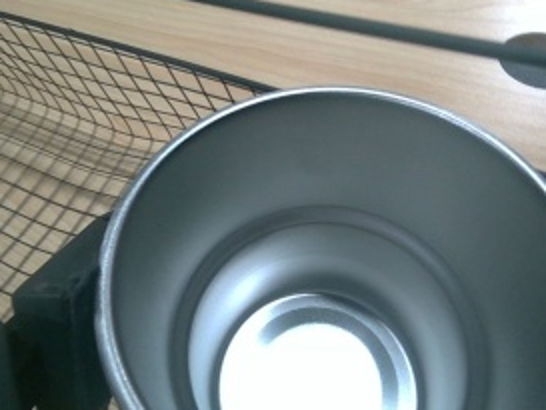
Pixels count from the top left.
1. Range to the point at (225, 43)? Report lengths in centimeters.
Close to 29.4 centimeters.
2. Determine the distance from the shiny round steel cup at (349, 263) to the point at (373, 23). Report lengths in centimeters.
Close to 6.0 centimeters.
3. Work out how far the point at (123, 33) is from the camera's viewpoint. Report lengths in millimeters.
Estimated at 314 millimeters.
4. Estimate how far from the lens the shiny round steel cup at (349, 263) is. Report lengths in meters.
It's 0.111 meters away.
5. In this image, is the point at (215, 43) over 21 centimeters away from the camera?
Yes.
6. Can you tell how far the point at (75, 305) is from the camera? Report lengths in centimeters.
6.6 centimeters.
